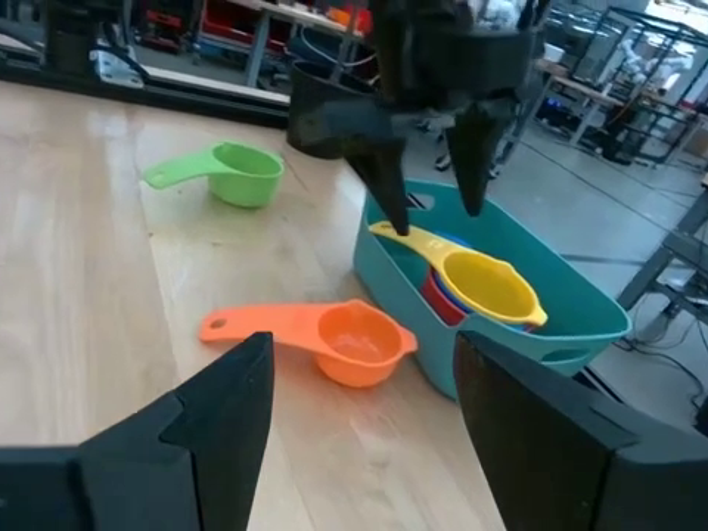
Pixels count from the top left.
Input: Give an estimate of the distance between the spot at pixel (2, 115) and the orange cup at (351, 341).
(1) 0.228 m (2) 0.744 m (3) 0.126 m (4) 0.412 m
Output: 4
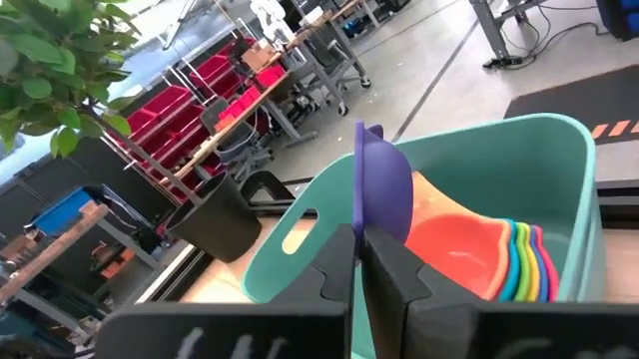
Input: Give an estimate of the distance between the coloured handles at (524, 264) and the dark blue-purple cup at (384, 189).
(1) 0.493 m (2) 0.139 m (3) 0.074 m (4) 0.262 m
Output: 3
